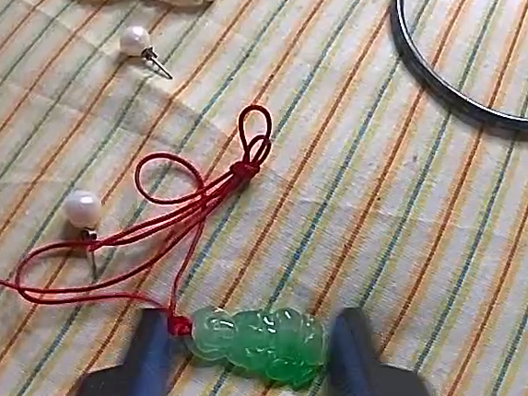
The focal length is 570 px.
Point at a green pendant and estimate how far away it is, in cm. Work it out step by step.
Location: (270, 345)
Endpoints: (250, 375), (264, 310)
Size in pixels = √((264 − 250)² + (375 − 310)²) = 66 px
Real size ≈ 1.4 cm
Depth = focal length × real size / size in pixels = 570 × 1.4 / 66 = 12.1 cm
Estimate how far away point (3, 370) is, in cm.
11.7
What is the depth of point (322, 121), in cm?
13.9
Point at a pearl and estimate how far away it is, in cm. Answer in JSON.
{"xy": [80, 208], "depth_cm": 12.9}
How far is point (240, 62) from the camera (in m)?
0.147
